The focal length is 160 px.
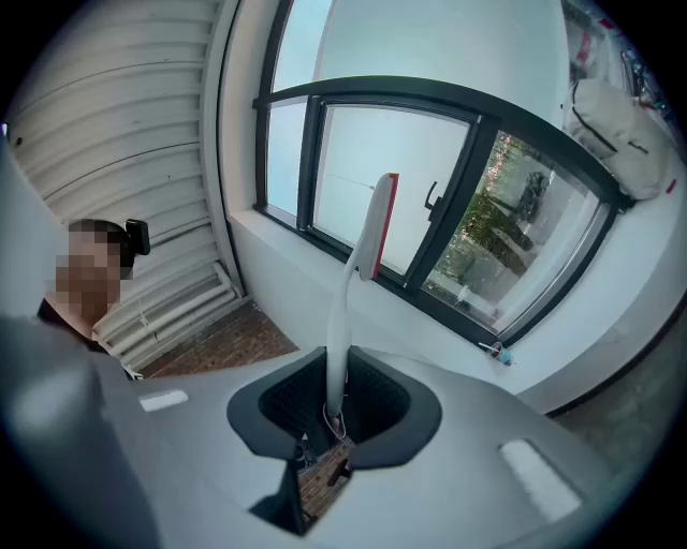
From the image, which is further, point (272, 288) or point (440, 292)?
point (272, 288)

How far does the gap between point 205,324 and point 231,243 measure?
87.5 cm

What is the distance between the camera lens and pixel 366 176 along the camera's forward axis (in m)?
0.799

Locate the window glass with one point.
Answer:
[352,145]

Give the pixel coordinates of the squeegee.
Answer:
(360, 263)

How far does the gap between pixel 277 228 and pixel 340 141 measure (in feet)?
2.537

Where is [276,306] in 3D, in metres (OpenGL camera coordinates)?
(-0.601, -0.340, -1.448)

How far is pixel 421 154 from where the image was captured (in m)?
0.591

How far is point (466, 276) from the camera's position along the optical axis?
71.4 cm

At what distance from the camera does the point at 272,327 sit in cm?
169.6

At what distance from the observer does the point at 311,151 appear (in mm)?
821

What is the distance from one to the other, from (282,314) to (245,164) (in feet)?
4.448

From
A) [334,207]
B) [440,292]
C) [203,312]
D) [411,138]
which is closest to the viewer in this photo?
[411,138]

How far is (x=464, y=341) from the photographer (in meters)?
0.641

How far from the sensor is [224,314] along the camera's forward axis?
5.048 feet

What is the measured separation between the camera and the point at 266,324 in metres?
1.708

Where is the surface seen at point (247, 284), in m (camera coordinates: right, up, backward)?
(-1.108, -0.172, -1.773)

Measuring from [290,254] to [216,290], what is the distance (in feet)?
3.911

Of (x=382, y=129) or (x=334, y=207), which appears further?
(x=334, y=207)
